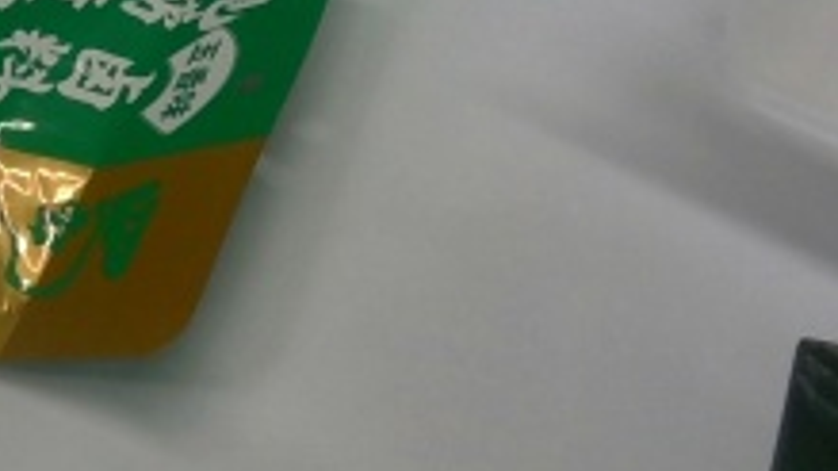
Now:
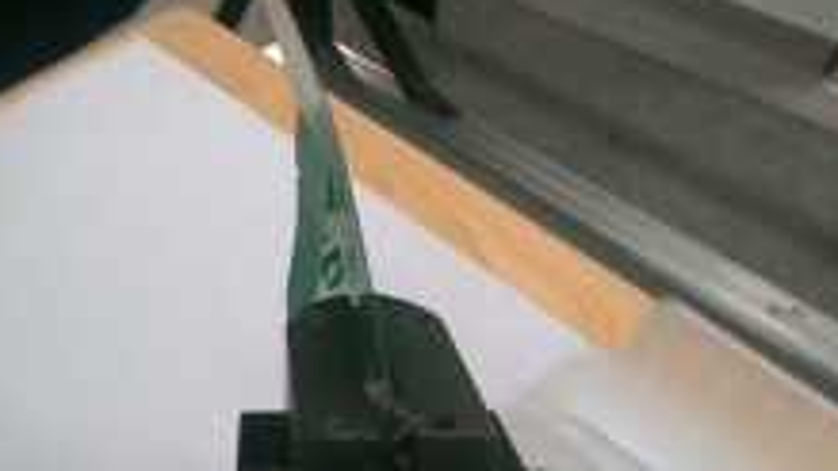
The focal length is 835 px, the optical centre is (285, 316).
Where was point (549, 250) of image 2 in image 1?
out of view
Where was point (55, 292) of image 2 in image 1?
out of view
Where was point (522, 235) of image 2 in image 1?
out of view
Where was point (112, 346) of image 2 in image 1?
out of view
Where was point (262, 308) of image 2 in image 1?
out of view
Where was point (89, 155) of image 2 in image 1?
out of view
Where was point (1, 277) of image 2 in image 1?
out of view
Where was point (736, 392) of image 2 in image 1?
out of view
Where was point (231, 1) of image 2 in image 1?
out of view
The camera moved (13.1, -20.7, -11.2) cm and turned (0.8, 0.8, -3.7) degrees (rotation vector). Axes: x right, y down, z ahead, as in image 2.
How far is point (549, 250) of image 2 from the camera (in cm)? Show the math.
Same point in image 1: out of view, so can't triangulate
Depth by eye ≈ 48.2 cm
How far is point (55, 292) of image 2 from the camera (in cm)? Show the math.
Same point in image 1: out of view, so can't triangulate
Depth by eye ≈ 47.6 cm
